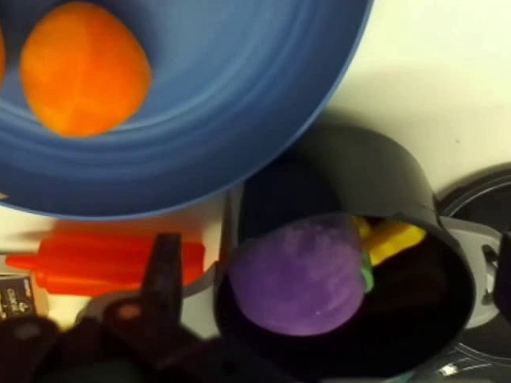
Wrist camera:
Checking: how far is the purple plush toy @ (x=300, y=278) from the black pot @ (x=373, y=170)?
About 5.7 centimeters apart.
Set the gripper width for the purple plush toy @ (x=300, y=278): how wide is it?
Around 6.2 centimeters across.
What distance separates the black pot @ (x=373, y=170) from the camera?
About 25.7 centimeters from the camera.
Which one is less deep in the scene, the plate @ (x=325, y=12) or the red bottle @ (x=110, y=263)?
Looks like the plate.
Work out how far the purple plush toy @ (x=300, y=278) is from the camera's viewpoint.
About 25.4 centimeters.
